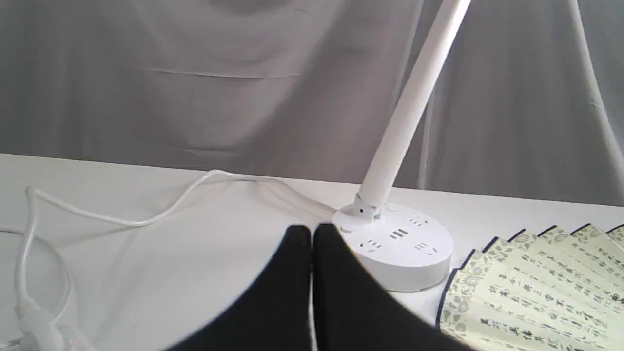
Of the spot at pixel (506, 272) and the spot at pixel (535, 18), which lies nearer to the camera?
The spot at pixel (506, 272).
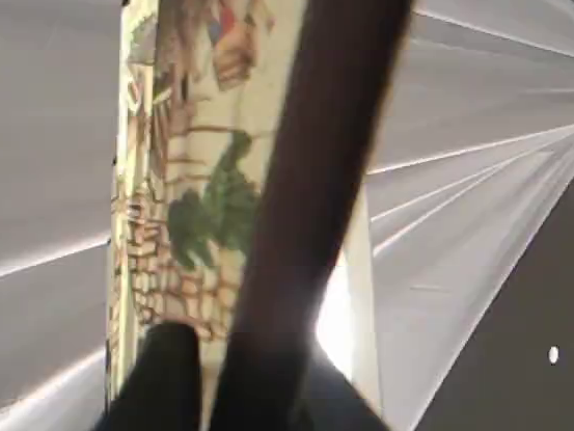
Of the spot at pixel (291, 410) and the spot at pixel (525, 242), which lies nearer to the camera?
The spot at pixel (291, 410).
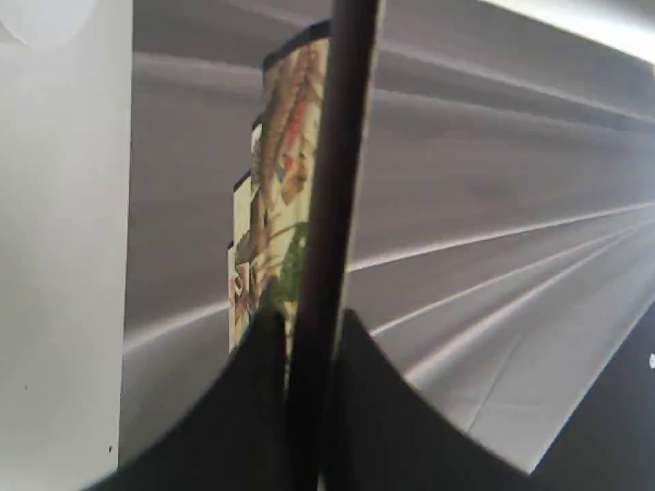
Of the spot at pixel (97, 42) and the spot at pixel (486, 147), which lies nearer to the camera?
The spot at pixel (97, 42).
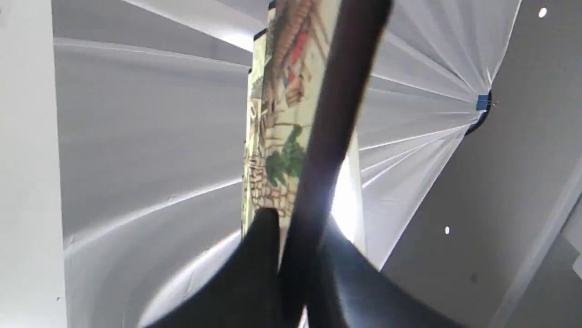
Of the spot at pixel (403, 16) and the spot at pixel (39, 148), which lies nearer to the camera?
The spot at pixel (39, 148).
